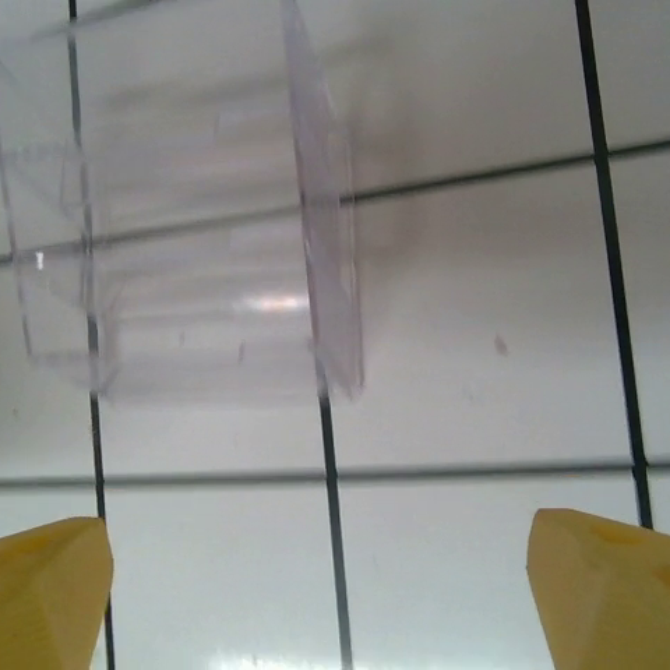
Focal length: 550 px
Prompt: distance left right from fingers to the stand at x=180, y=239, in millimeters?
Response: 53 to the left

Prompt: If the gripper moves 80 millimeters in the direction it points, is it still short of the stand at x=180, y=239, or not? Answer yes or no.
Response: yes

